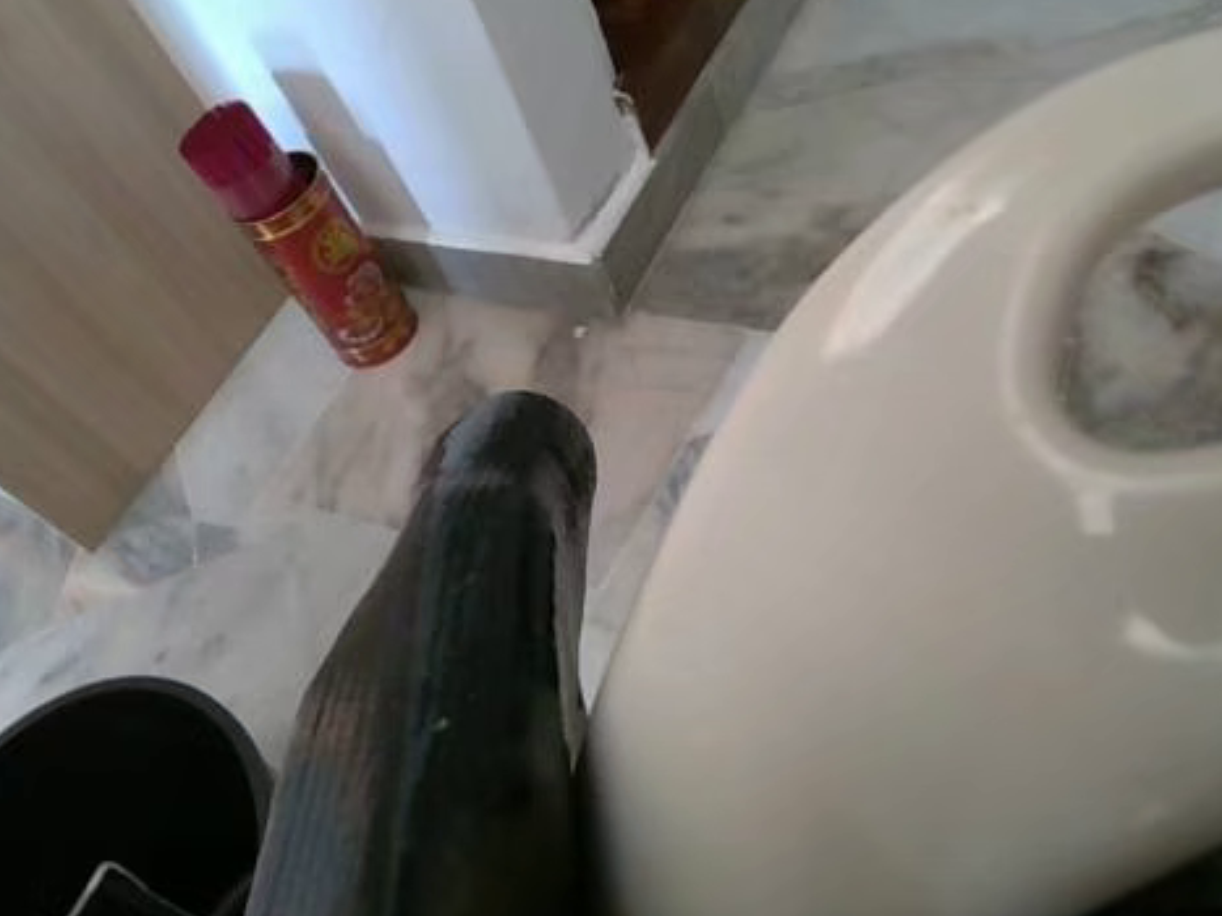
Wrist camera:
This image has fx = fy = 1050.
How wide is the red can near (273, 189), for grasping purposes?
Answer:
3.7 inches.
Whats the length of the red can near (273, 189)
Answer:
12.4 inches.
What's the z-distance of the red can near (273, 189) from the camera?
Answer:
39.8 inches.
